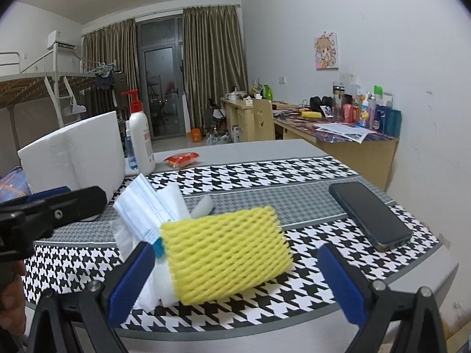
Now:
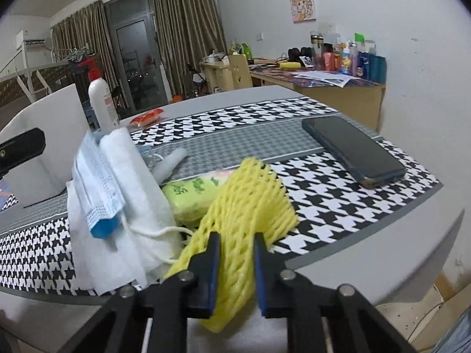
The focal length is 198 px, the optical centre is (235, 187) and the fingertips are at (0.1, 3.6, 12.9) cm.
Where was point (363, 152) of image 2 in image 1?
[378, 218]
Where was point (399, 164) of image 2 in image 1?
[406, 229]
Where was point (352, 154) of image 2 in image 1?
[369, 221]
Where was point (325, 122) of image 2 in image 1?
[349, 189]
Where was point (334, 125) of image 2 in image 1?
[356, 191]
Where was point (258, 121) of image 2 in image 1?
[290, 181]
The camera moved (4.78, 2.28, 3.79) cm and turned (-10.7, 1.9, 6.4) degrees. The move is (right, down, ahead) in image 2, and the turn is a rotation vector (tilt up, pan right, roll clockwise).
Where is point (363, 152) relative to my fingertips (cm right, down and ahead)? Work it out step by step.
Match in image 1: (378, 218)
Lens distortion: too large to triangulate
Estimated depth ≈ 19.9 cm
Right of the camera ≈ 15.3 cm
Down from the camera ≈ -4.2 cm
Offset = (right, down, depth) − fingertips = (15.3, -4.2, 19.9) − (0.1, 3.6, 12.9) = (15.2, -7.8, 7.0) cm
Between the fingers? no
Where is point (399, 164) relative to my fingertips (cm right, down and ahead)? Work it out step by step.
Match in image 1: (406, 229)
Lens distortion: too large to triangulate
Estimated depth ≈ 17.5 cm
Right of the camera ≈ 19.5 cm
Down from the camera ≈ -2.7 cm
Offset = (right, down, depth) − fingertips = (19.5, -2.7, 17.5) − (0.1, 3.6, 12.9) = (19.4, -6.3, 4.6) cm
Between the fingers? no
